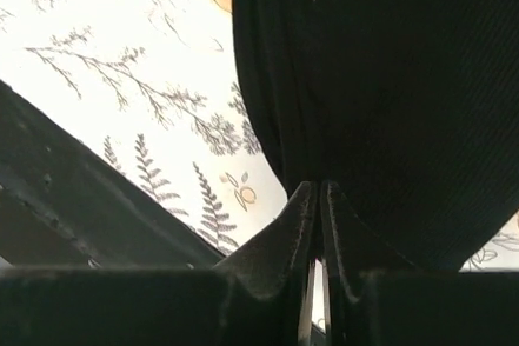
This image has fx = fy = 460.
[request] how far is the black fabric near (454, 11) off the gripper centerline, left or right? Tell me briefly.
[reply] Close to 4.1 centimetres right.
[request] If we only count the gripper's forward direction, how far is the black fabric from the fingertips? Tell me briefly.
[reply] 3.6 centimetres from the fingertips.
